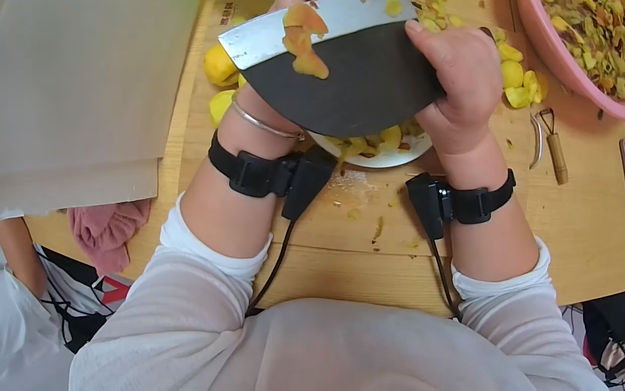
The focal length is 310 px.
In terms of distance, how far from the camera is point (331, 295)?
1.210 feet

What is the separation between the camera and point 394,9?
192 millimetres

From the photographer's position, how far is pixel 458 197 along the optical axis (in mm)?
279

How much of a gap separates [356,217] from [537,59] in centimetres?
35.3

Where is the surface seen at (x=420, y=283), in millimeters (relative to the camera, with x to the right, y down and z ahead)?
(133, 112, 360)

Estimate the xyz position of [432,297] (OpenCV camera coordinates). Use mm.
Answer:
(152, 134, 362)

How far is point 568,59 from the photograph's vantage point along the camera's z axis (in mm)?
251

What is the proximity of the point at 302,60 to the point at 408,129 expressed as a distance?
0.661 feet

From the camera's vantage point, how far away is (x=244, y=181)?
0.25m

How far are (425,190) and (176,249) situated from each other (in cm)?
25.1

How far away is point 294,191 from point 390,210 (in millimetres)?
129

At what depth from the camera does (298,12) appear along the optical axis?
0.522 ft

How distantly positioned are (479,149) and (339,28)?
16.8 centimetres

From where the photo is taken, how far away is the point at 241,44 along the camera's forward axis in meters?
0.15

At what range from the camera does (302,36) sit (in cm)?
16.0

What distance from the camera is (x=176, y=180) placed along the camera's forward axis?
375 mm

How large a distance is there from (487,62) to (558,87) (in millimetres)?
280

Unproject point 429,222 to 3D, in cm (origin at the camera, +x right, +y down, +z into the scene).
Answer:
(12.2, 3.0, 30.9)
